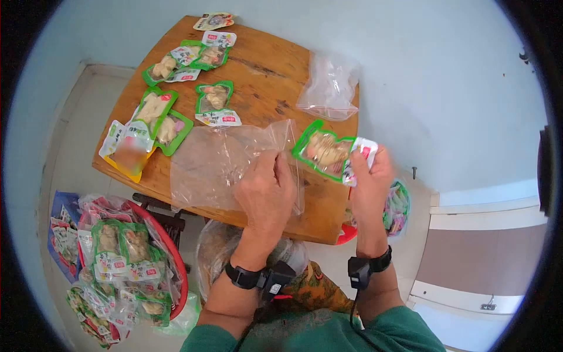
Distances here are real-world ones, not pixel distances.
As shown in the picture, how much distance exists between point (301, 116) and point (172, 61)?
0.320 metres

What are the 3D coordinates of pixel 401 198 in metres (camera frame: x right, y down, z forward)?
(0.742, 0.161, 0.888)

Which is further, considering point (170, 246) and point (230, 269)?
point (170, 246)

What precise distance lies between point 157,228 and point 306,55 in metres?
0.573

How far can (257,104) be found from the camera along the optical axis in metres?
0.355

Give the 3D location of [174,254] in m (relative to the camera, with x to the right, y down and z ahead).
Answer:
(-0.243, 0.193, 0.340)

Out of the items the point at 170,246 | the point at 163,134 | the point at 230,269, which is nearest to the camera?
the point at 230,269

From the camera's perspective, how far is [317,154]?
0.275m

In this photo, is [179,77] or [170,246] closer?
[179,77]

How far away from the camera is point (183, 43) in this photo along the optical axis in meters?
0.304

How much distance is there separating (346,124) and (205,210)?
1.225 ft

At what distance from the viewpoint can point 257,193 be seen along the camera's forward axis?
22.7 centimetres

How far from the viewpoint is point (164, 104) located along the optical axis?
10.98 inches

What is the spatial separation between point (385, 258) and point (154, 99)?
0.532m

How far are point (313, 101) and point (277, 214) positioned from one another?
0.889 ft

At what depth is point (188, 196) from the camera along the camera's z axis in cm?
29.1

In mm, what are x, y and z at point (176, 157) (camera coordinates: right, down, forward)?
(-186, -26, 293)

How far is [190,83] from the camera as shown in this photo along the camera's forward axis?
0.303 metres

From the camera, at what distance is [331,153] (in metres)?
0.264

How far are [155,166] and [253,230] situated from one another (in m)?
0.220

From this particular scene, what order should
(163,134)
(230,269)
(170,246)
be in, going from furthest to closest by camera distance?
1. (170,246)
2. (163,134)
3. (230,269)

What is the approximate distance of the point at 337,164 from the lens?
0.275 metres
